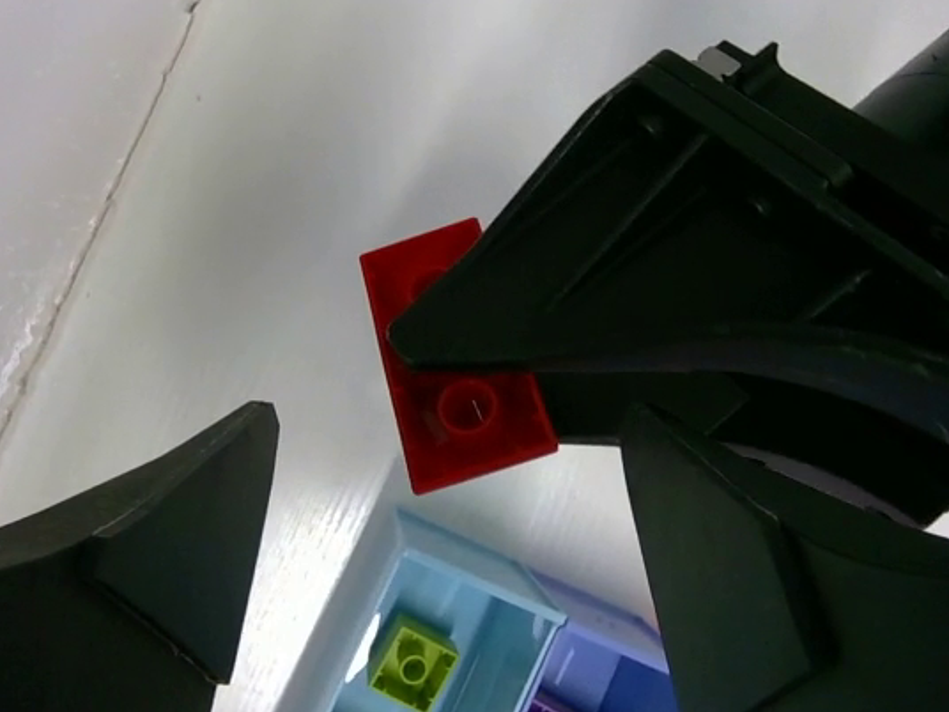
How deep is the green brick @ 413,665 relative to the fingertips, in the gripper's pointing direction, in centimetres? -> approximately 1.2 centimetres
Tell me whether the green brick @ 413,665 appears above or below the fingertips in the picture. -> below
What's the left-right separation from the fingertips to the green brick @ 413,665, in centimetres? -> left by 1.9 centimetres
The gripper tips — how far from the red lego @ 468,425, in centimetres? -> approximately 0.5 centimetres
